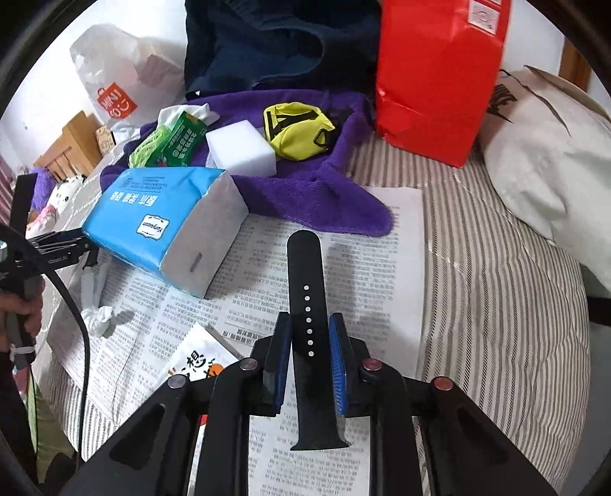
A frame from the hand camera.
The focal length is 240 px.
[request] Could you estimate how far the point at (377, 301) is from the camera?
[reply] Approx. 151 mm
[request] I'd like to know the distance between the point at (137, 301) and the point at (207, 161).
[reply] Approx. 171 mm
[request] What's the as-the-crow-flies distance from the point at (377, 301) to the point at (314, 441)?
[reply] Approx. 97 mm
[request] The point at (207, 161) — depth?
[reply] Approx. 238 mm
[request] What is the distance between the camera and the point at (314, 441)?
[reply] Approx. 91 mm
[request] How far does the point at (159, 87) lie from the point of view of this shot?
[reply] Approx. 304 mm
